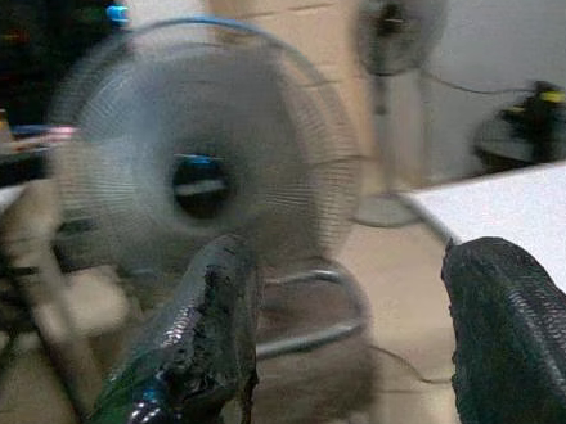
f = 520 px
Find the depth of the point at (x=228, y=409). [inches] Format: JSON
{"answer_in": 2.6}
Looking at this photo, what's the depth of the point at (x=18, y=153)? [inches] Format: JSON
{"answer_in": 40.8}
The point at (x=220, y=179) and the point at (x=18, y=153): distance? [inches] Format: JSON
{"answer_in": 18.9}
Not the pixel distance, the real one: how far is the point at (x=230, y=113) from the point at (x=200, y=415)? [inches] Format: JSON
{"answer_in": 30.4}
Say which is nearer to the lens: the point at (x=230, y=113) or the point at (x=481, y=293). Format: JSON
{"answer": "point at (x=481, y=293)"}
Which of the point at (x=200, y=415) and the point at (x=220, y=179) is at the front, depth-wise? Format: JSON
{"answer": "point at (x=200, y=415)"}
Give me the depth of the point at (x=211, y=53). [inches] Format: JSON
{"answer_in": 31.8}
